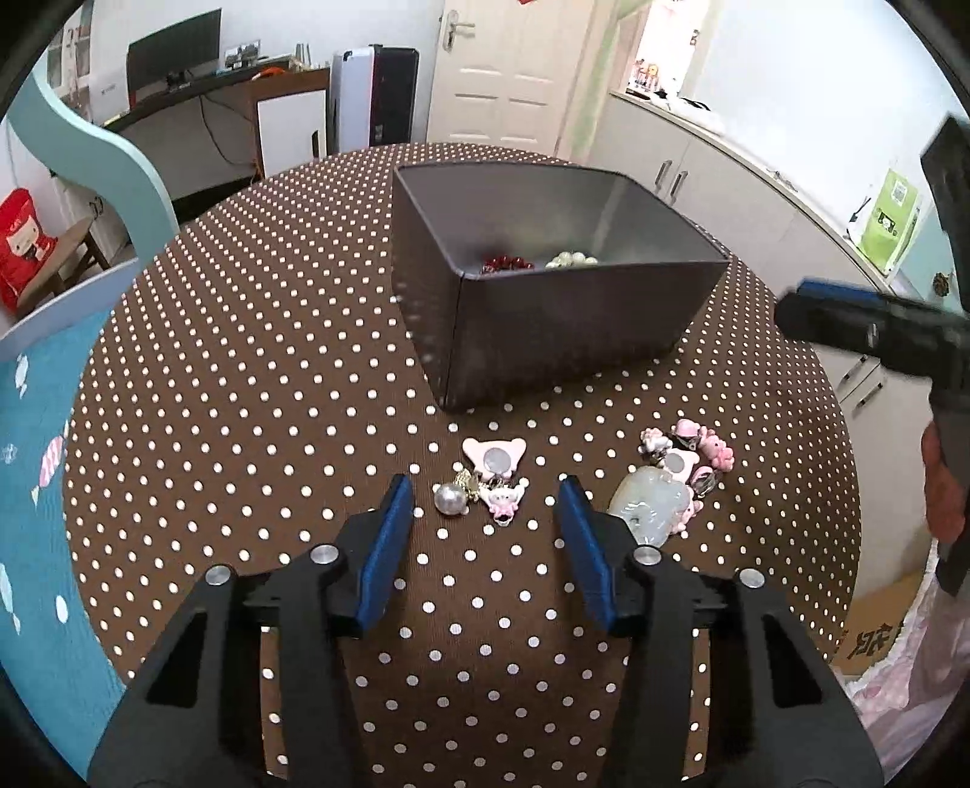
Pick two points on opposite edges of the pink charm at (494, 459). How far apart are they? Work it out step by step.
Actual size: about 1.4 cm
Opposite edges: (494, 441), (494, 477)
Size in the image = 477 - 441 = 36 px
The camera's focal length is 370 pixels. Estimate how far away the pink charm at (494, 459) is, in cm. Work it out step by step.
Depth = focal length * actual size / size in the image = 370 * 1.4 / 36 = 14.4 cm
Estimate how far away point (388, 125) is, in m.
1.263
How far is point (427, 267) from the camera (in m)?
0.120
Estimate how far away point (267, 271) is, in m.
0.188
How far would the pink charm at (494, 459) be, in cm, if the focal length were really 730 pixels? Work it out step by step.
Depth = focal length * actual size / size in the image = 730 * 1.4 / 36 = 28.4 cm
